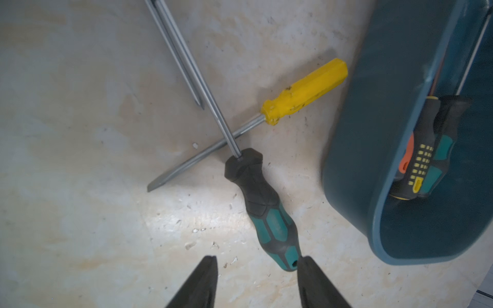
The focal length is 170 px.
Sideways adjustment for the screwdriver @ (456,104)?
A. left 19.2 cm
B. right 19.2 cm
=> B
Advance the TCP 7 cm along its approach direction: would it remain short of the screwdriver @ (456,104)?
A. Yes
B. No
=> A
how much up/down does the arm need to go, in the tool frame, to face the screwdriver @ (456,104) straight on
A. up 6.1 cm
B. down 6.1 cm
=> A
